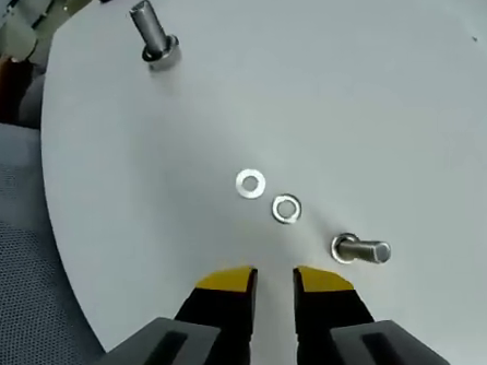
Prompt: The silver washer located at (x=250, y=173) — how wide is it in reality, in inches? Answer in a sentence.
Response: I'd put it at 0.7 in.

